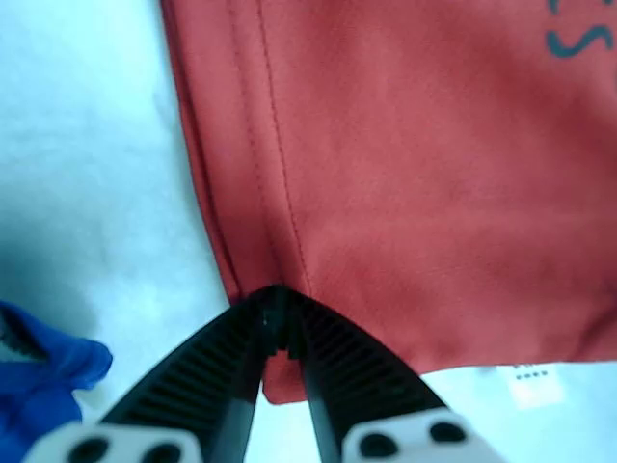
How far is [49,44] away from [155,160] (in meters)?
0.034

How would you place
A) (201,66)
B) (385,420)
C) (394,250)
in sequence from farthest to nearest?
(394,250) > (201,66) > (385,420)

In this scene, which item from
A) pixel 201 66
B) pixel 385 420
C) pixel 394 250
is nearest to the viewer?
pixel 385 420

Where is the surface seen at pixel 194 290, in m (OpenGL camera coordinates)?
(-0.032, -0.017, -0.123)

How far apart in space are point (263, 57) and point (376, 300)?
0.256 ft

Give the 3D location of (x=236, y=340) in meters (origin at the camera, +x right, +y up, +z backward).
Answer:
(-0.017, -0.026, -0.104)

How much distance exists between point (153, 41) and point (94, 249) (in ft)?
0.185

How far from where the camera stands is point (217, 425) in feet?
0.267

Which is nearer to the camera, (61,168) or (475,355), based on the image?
(61,168)

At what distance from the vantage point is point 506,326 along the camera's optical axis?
0.143 meters

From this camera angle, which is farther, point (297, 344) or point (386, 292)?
point (386, 292)

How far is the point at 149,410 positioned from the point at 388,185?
0.282 ft

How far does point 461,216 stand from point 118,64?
0.105 metres

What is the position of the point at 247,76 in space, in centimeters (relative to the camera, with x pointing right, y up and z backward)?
(-1.6, 4.0, -11.2)

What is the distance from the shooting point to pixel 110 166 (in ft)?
0.362

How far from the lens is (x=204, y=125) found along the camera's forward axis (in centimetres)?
11.3

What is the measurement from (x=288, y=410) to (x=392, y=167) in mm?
83

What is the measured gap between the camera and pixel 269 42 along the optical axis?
0.112 metres

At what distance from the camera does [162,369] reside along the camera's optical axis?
0.300 ft

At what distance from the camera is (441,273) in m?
0.138

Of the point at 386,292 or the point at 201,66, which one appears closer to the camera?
the point at 201,66

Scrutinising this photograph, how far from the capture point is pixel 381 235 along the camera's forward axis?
132 millimetres

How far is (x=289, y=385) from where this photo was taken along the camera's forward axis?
0.136 m
